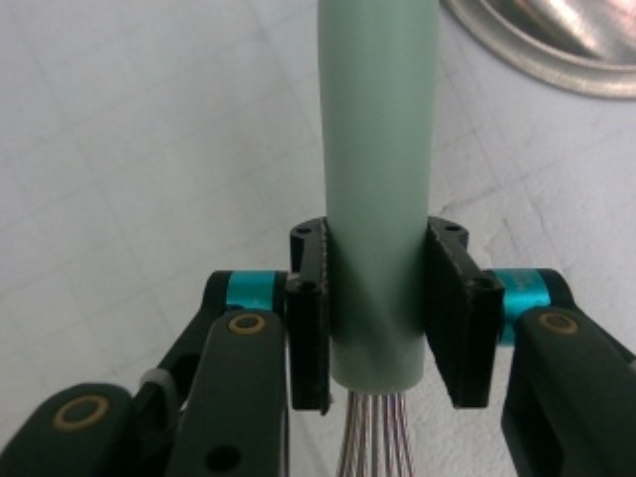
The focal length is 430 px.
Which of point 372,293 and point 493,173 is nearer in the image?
point 372,293

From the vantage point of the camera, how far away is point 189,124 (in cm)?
14.1

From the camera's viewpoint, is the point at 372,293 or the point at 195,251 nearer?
the point at 372,293

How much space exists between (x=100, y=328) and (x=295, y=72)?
10.7 centimetres

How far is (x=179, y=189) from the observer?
0.142 meters

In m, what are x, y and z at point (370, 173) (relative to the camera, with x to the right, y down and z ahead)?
(0.009, -0.011, 0.073)

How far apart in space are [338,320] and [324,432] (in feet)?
0.258

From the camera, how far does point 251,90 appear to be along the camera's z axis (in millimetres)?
140

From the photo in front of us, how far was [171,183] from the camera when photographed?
0.142 meters

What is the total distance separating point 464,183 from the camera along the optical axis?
0.454 ft

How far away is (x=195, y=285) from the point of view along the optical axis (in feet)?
0.472

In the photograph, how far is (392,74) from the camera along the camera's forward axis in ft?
0.223

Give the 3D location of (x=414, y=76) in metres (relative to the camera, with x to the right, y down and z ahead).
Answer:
(0.016, -0.026, 0.069)

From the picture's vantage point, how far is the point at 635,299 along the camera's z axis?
13.8 centimetres

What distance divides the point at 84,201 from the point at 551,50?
0.156m

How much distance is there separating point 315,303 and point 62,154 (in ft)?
0.396

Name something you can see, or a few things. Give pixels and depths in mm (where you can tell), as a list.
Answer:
- wires (376, 444)
- handle (376, 150): 71 mm
